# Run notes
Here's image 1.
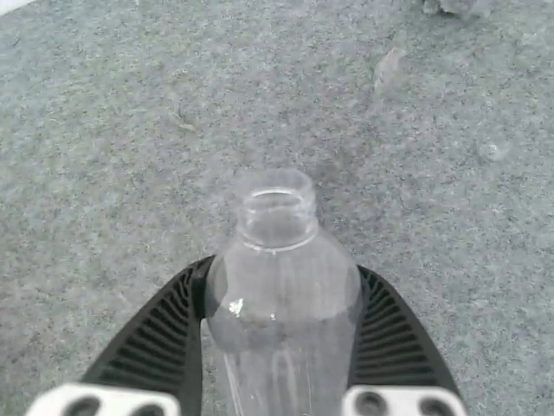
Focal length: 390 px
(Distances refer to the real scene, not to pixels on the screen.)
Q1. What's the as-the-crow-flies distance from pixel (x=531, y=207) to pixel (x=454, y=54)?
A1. Around 14.8 cm, point to point.

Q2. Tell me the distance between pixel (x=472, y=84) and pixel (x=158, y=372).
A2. I get 32.8 cm.

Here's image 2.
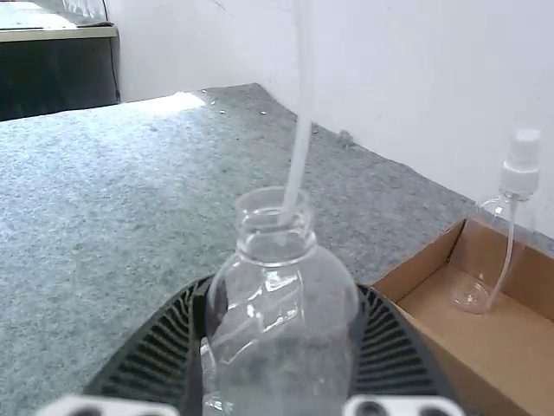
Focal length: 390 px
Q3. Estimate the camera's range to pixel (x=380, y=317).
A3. Depth: 10.5 cm.

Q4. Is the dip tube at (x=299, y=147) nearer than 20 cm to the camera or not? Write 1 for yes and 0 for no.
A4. 0

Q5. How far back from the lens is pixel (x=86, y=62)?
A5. Depth: 116.8 cm.

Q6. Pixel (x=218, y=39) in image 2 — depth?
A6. Approximately 75.3 cm.

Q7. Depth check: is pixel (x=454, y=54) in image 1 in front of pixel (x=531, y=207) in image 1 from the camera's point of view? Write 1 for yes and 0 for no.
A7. 0

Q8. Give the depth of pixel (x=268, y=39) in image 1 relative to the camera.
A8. 35.3 cm.

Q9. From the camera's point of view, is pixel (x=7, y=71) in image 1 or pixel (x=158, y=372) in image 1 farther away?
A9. Pixel (x=7, y=71) in image 1, by depth.

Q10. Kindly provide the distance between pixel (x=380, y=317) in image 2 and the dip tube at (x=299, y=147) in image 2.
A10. Somewhere around 43.8 cm.

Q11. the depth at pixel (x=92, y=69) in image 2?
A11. Estimated at 118.5 cm.

